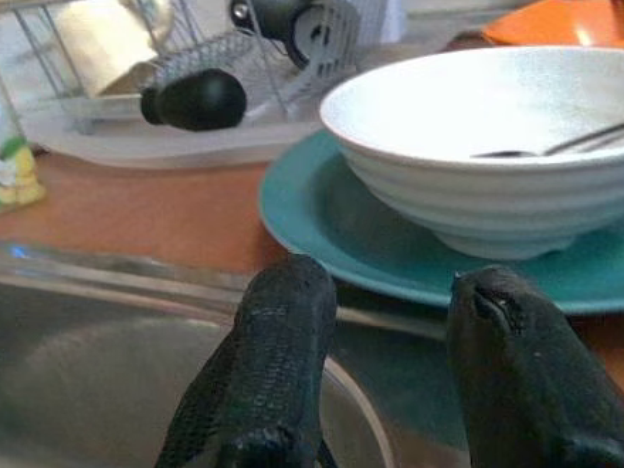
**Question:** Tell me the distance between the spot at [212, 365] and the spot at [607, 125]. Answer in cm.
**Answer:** 24.9 cm

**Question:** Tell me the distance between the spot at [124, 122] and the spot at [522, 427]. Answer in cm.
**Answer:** 45.6 cm

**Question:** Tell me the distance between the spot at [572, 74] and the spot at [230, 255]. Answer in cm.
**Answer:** 19.4 cm

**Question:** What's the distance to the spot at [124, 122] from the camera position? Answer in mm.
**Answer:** 470 mm

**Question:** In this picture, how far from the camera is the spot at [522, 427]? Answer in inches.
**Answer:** 2.5 in

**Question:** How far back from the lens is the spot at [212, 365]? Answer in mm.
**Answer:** 72 mm

